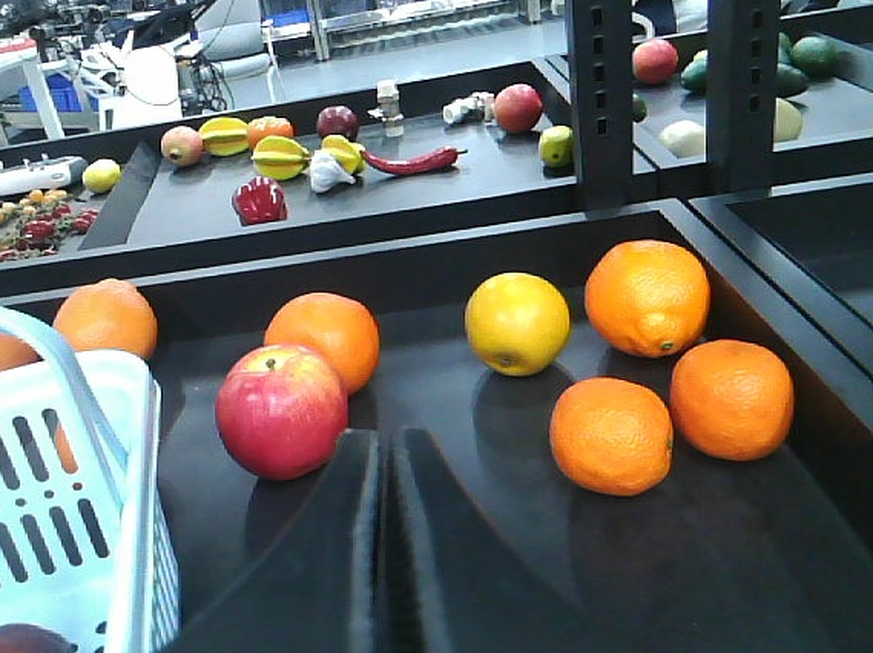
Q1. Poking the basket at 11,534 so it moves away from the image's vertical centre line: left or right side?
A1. Right.

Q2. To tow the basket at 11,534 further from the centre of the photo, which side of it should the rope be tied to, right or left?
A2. Left.

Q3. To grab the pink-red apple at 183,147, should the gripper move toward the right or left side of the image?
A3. Left.

